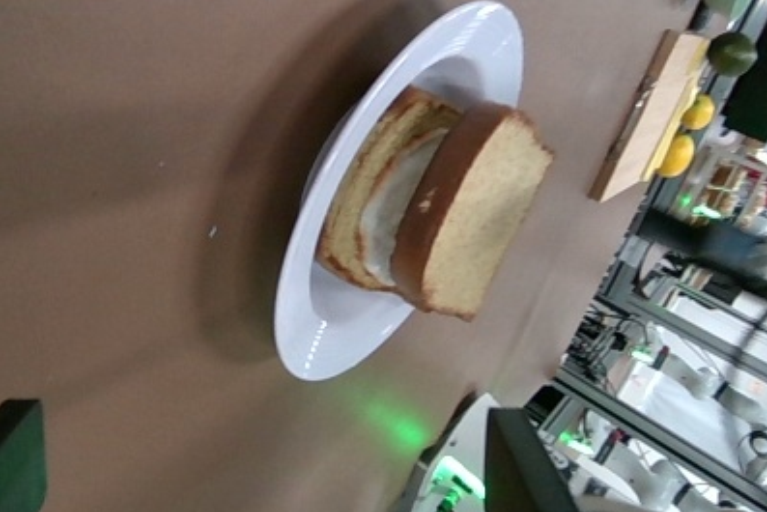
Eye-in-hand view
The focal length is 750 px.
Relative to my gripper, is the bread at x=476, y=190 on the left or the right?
Right for the bread at x=476, y=190.

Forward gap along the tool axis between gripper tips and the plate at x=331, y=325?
9.2 inches in the pointing direction.

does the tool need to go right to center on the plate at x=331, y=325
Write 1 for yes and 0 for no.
1

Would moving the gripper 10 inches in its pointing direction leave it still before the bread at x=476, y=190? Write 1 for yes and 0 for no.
0

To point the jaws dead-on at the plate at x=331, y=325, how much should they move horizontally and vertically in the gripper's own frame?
It's 0.8 inches to the right and 1.8 inches down.

